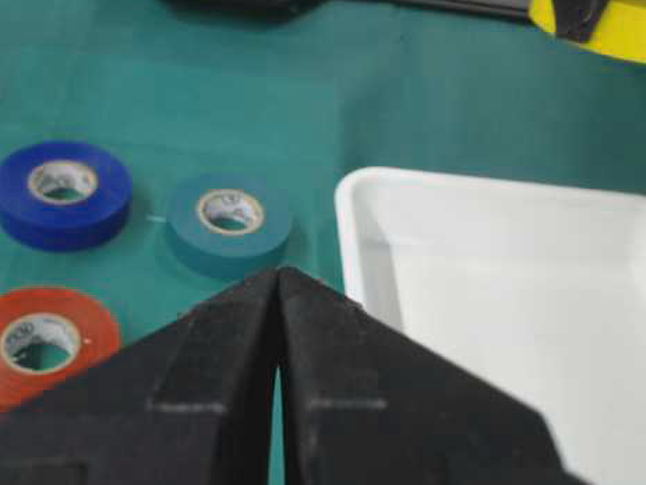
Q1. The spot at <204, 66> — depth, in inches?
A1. 26.2

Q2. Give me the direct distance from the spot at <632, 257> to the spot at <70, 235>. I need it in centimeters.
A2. 33.8

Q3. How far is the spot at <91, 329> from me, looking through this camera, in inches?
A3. 17.1

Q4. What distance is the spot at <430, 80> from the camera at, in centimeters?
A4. 70.3

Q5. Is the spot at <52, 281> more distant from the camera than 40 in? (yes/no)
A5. No.

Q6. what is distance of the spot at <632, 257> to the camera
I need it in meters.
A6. 0.566

